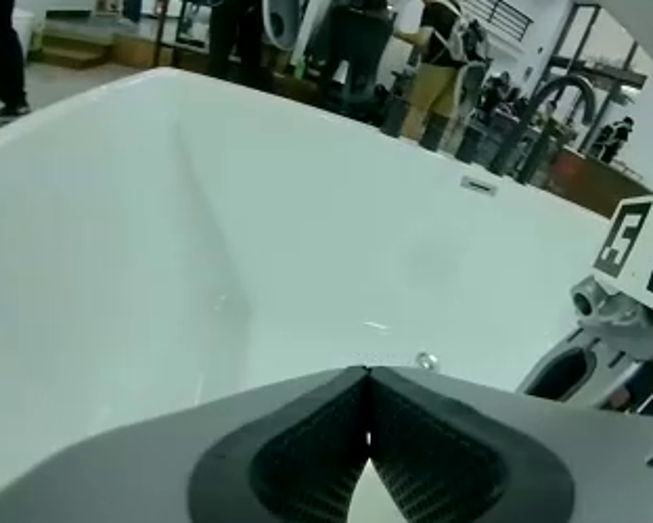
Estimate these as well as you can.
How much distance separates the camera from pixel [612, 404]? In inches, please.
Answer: about 5.1 in
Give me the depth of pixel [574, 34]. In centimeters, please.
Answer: about 546.9 cm
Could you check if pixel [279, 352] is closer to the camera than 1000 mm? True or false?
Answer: true
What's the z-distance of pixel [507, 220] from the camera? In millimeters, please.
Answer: about 739 mm
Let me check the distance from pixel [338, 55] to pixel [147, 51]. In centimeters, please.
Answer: about 192.0 cm
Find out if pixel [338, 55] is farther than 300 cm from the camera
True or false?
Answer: false
